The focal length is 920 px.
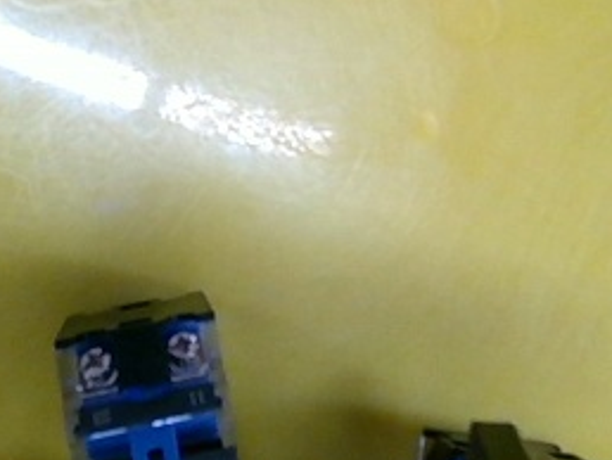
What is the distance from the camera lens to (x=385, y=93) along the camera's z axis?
0.681 ft

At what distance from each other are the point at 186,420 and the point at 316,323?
4.8 cm

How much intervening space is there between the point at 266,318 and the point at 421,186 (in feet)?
0.150

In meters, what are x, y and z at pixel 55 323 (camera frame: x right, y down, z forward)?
(-0.053, 0.020, 0.197)

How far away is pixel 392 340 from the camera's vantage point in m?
0.212

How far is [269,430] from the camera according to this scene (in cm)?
20.7

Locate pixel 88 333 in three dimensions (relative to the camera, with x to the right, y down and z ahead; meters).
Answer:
(-0.040, 0.019, 0.172)

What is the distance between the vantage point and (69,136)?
0.195 meters

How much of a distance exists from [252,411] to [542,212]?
8.0 cm

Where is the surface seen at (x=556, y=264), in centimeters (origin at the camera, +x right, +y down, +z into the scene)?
(5.8, 0.8, 21.8)

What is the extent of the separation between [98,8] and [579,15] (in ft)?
0.369

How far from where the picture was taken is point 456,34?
210 millimetres

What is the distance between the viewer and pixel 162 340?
17.0 cm

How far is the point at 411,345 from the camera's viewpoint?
212mm

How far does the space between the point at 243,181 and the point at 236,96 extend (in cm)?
1.9

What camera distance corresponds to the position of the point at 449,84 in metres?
0.210

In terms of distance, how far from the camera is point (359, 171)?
0.208 metres
